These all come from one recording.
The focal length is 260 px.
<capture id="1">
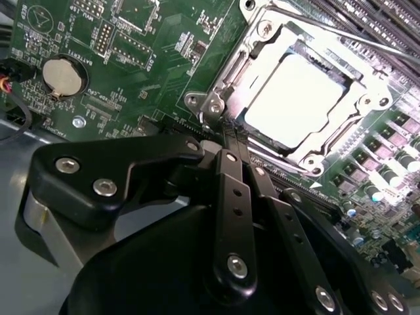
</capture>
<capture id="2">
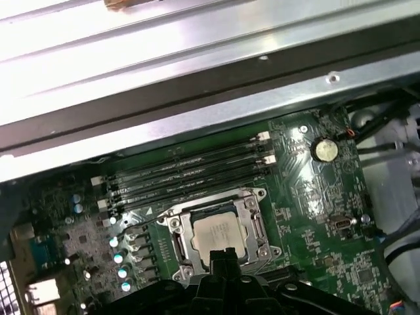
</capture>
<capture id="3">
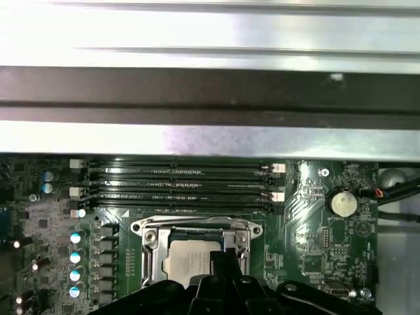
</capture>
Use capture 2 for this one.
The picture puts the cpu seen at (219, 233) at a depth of 23.0 cm.
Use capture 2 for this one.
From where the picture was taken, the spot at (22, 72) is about 25.9 cm away.
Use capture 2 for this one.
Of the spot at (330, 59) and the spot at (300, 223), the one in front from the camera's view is the spot at (330, 59).
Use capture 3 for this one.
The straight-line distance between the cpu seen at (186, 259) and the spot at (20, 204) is 13.8 cm.
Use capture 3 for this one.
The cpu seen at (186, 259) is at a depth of 19.6 cm.
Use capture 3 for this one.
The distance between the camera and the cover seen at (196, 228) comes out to 19.7 cm.
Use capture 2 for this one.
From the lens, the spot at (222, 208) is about 23.3 cm away.
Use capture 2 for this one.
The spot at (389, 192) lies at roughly 25.2 cm from the camera.
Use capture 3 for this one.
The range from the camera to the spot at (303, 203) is 20.4 cm.
